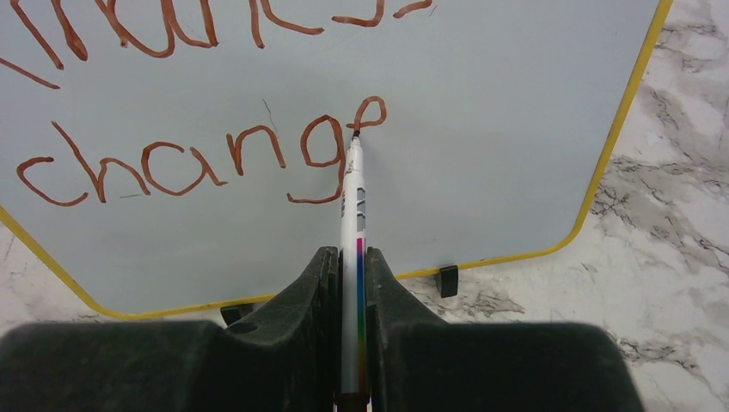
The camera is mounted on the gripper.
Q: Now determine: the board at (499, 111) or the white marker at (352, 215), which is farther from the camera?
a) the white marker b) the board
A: b) the board
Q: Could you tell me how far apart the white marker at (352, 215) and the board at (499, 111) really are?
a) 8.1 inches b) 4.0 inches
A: b) 4.0 inches
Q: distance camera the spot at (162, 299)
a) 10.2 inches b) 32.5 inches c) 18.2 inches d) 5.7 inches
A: a) 10.2 inches
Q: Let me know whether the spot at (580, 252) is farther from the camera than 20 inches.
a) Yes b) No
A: b) No
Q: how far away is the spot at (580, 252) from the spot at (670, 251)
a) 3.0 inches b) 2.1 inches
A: a) 3.0 inches
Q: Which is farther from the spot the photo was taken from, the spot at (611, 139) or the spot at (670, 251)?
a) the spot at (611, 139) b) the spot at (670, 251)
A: b) the spot at (670, 251)
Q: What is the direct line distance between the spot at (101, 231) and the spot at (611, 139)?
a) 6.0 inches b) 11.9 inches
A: b) 11.9 inches
